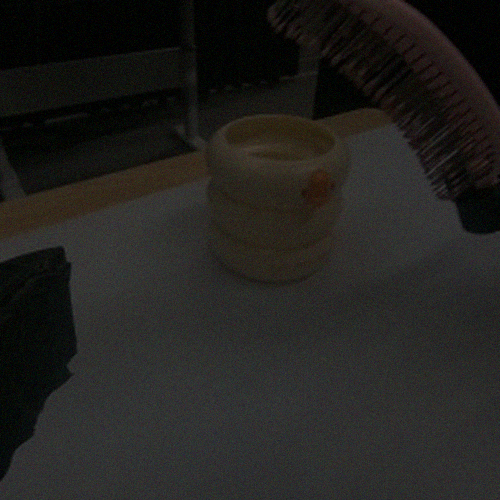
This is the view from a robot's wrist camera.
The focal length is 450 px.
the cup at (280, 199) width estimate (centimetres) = 9.8
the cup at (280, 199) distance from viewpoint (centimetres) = 29.5
